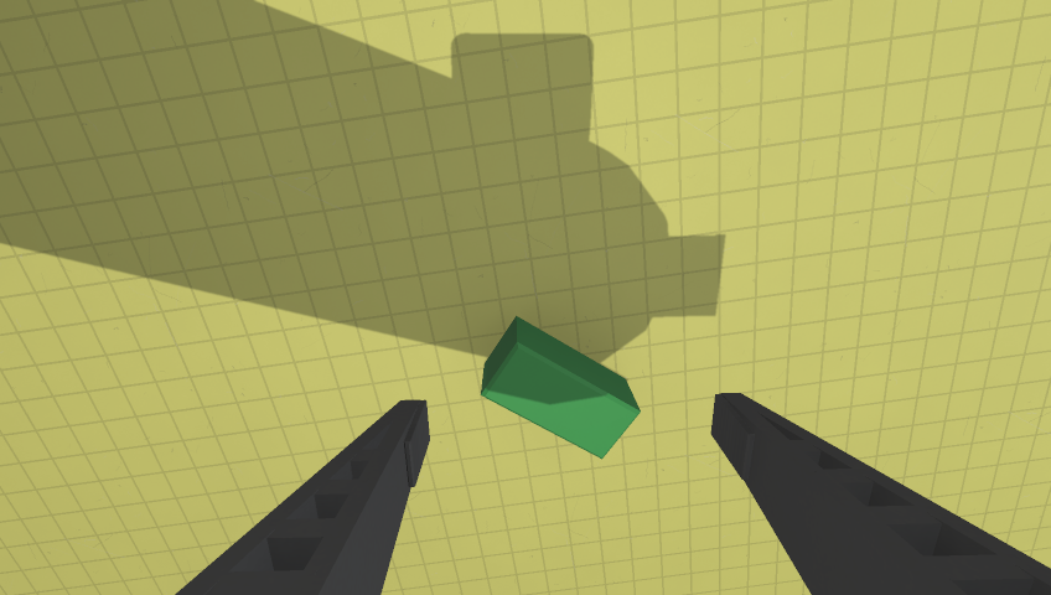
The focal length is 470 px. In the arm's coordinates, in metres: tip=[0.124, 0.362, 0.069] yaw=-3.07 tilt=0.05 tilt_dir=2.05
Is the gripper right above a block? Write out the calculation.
Block: at (558, 388)
Spot straight below the gripper: (543, 285)
Offset right in the picture ≈ 0.004 m
Offset up in the picture ≈ -0.032 m
Picture right, in the arm's axes = (cos(yaw), sin(yaw)) = (cos(-3.07), sin(-3.07)) = (-0.997, -0.072)
Picture up, in the arm's axes = (-sin(yaw), cos(yaw)) = (0.072, -0.997)
Move = offset right × picture right + offset up × picture up = 0.004 × (-0.997, -0.072) + (-0.032) × (0.072, -0.997) = (-0.006, 0.032) m
New position = tip + move = (0.124, 0.362) + (-0.006, 0.032) = (0.118, 0.394) m
Distance to move = √((-0.006)² + 0.032²) = 0.033 m
Lined up (within 0.02 m)? 0.033 ≥ 0.02, so no
